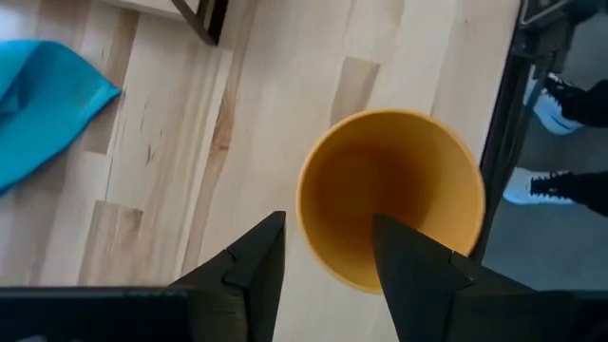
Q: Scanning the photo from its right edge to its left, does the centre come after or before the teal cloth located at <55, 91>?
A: before
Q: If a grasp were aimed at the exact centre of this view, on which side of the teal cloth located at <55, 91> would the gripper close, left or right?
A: right
